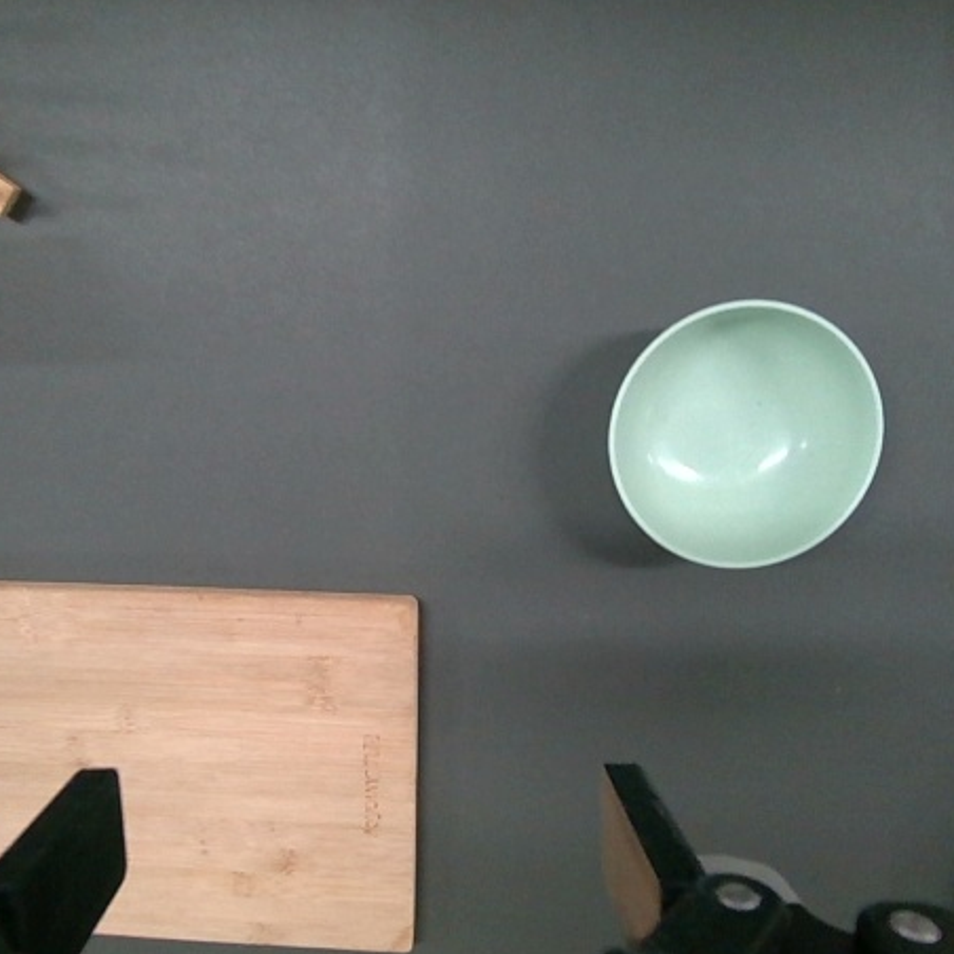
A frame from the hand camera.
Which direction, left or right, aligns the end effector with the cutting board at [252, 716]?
left
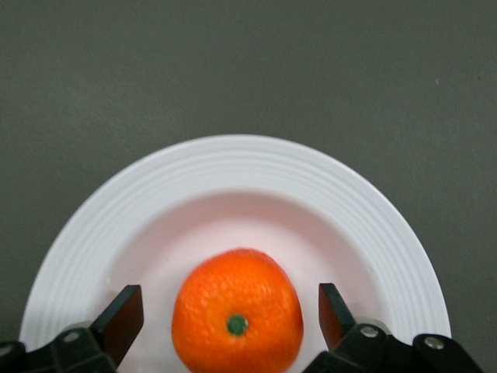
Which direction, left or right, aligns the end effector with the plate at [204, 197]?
left
